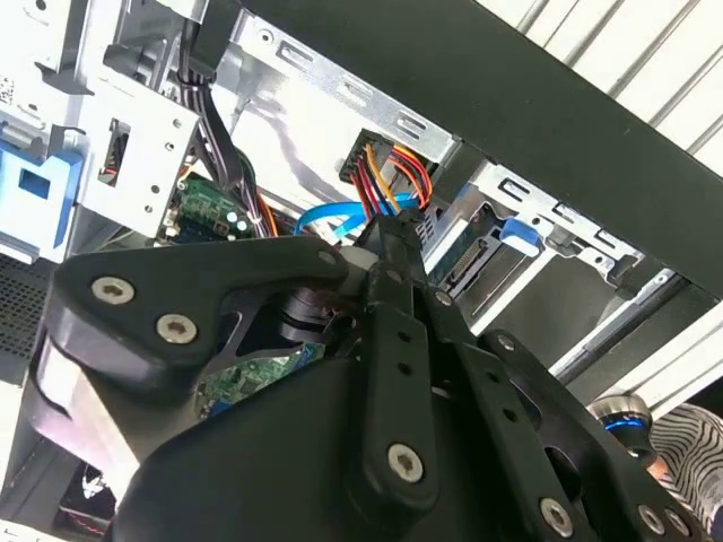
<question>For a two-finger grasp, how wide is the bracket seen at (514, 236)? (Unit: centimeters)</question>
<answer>Best guess: 1.2 cm.</answer>
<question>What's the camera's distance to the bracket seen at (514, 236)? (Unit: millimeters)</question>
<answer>Roughly 183 mm from the viewpoint.</answer>
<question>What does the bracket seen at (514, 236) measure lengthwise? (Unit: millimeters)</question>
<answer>It measures roughly 20 mm.</answer>
